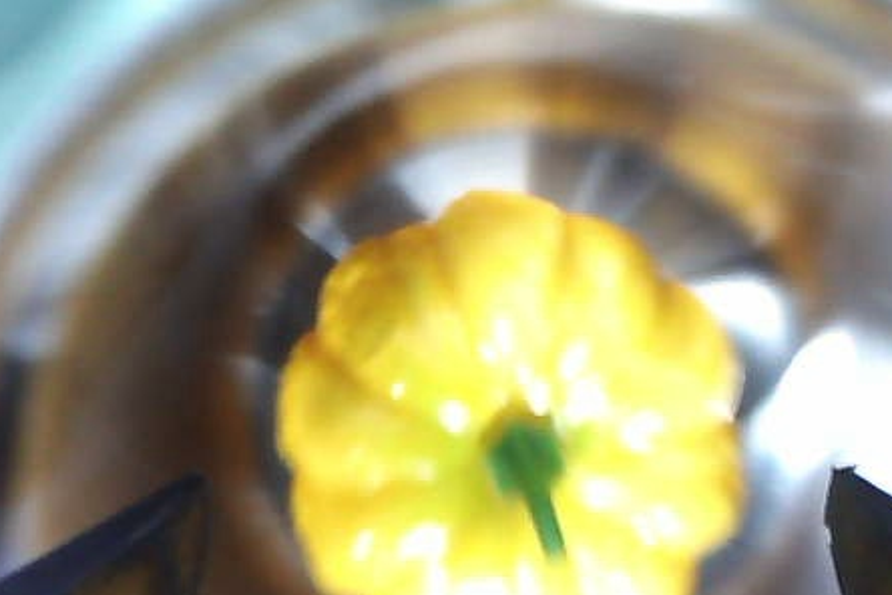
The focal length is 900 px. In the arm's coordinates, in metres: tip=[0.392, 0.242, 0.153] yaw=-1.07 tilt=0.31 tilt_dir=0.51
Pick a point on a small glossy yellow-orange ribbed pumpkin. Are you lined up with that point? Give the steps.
Small glossy yellow-orange ribbed pumpkin: at (515, 423)
Going straight down, the gripper lands at: (524, 475)
Offset right in the image ≈ -0.002 m
Offset up in the image ≈ 0.008 m
Image right, in the arm's axes = (cos(yaw), sin(yaw)) = (cos(-1.07), sin(-1.07)) = (0.480, -0.877)
Image up, in the arm's axes = (-sin(yaw), cos(yaw)) = (0.877, 0.480)
Move = offset right × image right + offset up × image up = -0.002 × (0.480, -0.877) + 0.008 × (0.877, 0.480) = (0.006, 0.006) m
Target = tip + move = (0.392, 0.242) + (0.006, 0.006) = (0.398, 0.248) m
Distance to move = √(0.006² + 0.006²) = 0.008 m
Lined up (within 0.02 m)? 0.008 < 0.02, so yes
